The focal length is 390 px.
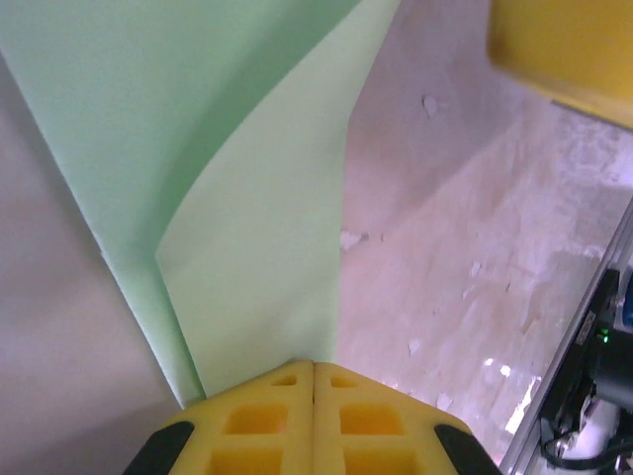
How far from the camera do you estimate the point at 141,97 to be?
58mm

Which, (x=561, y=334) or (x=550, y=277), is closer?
(x=550, y=277)

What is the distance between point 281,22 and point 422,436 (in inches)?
2.99

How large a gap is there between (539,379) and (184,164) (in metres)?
0.29

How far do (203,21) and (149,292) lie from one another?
0.147 feet

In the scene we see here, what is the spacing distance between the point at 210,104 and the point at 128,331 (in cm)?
4.0

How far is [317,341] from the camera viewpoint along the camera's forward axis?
9.6 centimetres

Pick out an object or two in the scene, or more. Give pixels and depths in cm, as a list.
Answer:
- blurred yellow block [569,45]: 4.4 cm

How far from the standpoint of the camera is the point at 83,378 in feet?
0.20

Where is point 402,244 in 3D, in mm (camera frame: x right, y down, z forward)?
(28, 1, 118)

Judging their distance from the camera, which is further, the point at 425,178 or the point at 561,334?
the point at 561,334

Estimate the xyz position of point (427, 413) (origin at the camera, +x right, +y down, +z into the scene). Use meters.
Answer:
(0.021, 0.030, 0.068)

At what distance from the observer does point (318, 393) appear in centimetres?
7.5

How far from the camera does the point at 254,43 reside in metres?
0.07

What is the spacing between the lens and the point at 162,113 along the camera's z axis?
60mm

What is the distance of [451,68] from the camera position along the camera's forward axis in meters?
0.12

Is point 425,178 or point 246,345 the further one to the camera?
point 425,178

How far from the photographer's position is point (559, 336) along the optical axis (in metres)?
0.29
